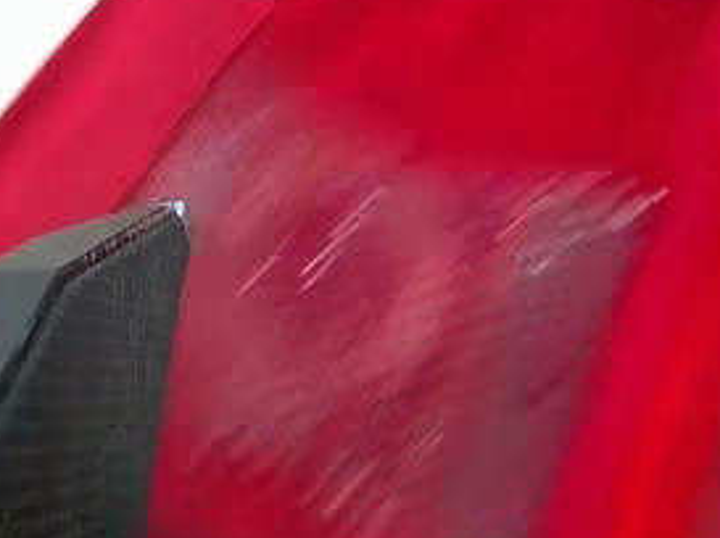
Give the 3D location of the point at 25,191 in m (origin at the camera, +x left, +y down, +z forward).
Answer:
(0.064, -0.015, 0.203)

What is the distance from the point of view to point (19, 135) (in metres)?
0.210

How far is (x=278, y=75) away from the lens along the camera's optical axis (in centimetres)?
21.9

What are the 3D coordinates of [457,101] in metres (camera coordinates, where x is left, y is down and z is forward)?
(-0.021, -0.035, 0.214)

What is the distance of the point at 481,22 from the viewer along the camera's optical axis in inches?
8.88

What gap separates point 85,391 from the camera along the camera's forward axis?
3.08 inches

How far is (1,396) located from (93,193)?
0.141 metres

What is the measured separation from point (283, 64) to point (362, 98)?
0.020 m

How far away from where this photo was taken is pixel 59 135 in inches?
8.27

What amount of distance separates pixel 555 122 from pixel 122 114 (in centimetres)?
8.9

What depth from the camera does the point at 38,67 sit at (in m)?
0.218

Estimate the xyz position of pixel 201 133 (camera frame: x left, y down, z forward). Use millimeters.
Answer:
(32, -28, 212)

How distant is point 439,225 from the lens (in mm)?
198

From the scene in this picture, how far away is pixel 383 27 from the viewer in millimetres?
225

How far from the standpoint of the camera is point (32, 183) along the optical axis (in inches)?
8.03
